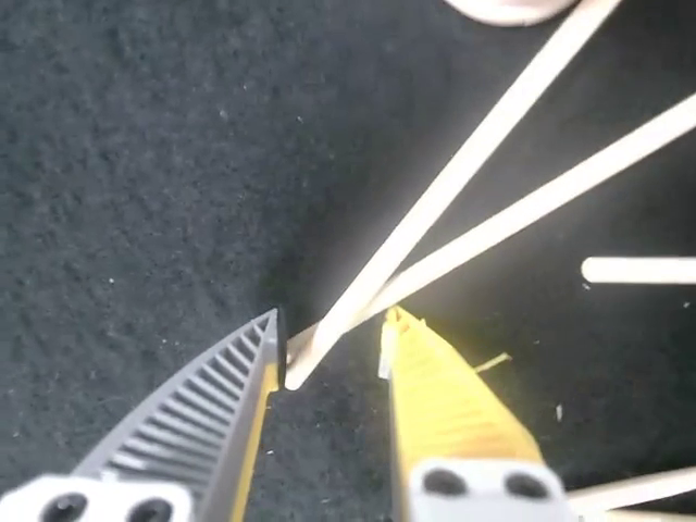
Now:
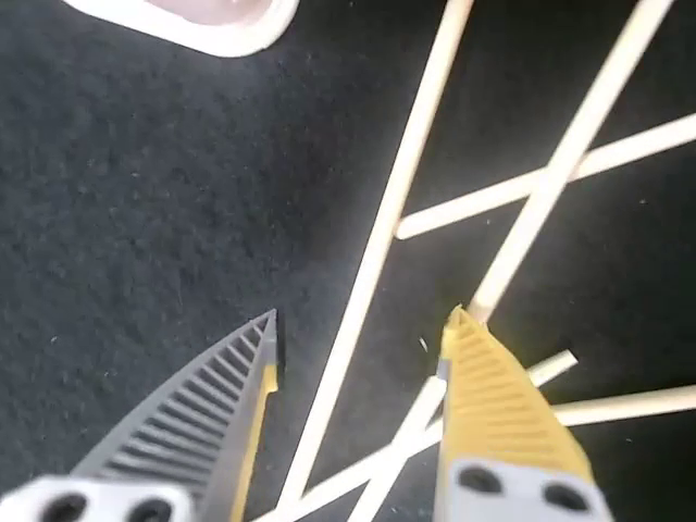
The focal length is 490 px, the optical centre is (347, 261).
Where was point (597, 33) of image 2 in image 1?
out of view
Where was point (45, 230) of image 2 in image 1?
[161, 118]
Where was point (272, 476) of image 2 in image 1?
[331, 500]
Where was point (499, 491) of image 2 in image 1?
on the gripper
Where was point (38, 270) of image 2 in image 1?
[130, 166]
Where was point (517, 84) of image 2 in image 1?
out of view
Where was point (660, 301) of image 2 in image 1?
out of view
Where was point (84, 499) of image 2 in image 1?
on the gripper
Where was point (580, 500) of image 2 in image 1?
on the gripper
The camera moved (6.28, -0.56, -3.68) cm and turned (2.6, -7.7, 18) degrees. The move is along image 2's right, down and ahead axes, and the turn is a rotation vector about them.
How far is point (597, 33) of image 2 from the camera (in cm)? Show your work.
Same point in image 1: out of view, so can't triangulate
Depth ≈ 12.3 cm
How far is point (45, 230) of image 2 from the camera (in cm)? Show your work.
Same point in image 1: (161, 118)
Lens distortion: small
With the camera's turn undone = (161, 118) rotated by (-2.6, 7.7, -18) degrees = (204, 198)
Shift in x = 204 - 45 = 159 px
Pixels from centre = 204 - 347 = -143 px
Depth = (focal length × move right - pixels from centre × move ahead) / shift = (490 × 6.28 - (-143) × (-3.68)) / 159 = (3077.2 - 526.24) / 159 = 2550.96 / 159 = 16.0 cm
